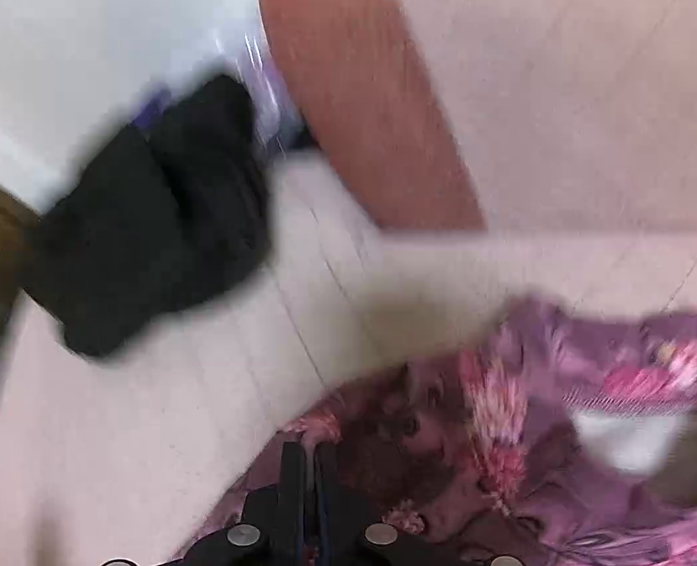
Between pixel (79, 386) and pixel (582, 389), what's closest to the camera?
pixel (582, 389)
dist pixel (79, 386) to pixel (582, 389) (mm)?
357
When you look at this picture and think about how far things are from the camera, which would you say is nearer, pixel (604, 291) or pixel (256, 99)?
pixel (604, 291)
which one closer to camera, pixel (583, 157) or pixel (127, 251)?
pixel (583, 157)
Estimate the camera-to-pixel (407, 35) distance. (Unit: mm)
165
